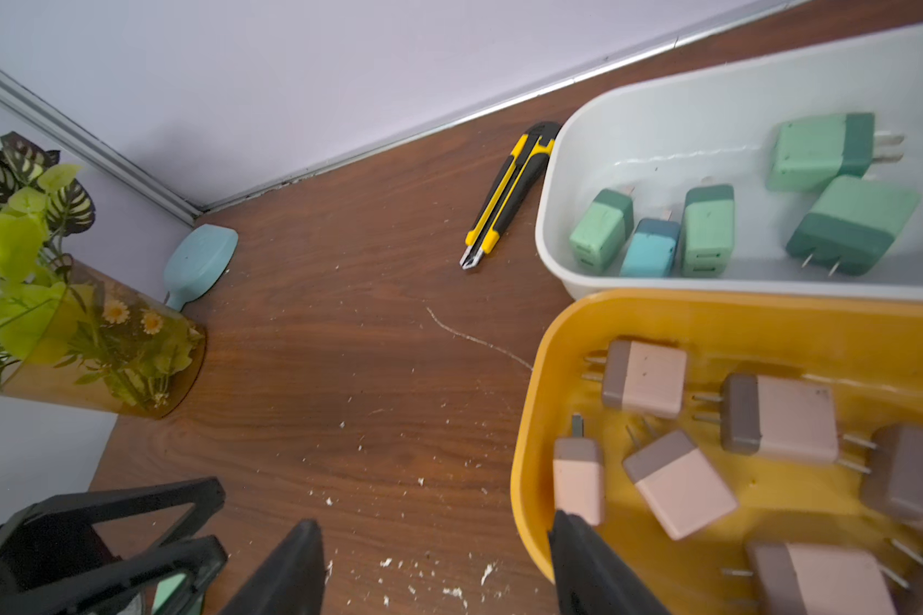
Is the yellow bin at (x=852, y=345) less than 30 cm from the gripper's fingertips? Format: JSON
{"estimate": true}

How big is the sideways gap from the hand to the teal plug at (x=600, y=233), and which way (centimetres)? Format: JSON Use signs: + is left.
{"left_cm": -13.3}

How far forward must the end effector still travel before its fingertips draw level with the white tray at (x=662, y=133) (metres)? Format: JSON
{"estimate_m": 0.265}

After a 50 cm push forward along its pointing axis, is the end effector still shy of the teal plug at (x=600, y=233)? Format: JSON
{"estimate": false}

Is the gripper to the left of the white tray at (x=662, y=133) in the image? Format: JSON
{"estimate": true}

